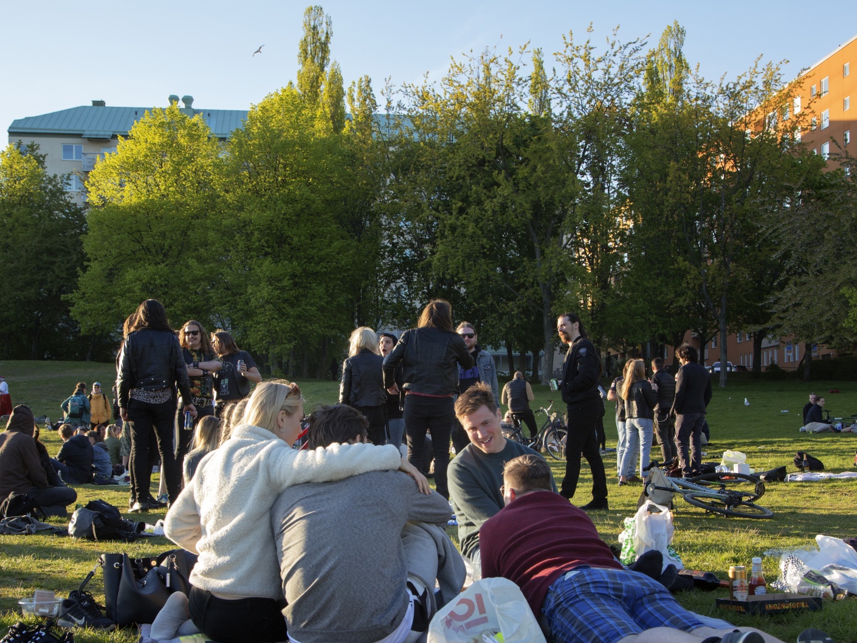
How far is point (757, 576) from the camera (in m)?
5.14
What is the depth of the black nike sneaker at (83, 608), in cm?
466.4
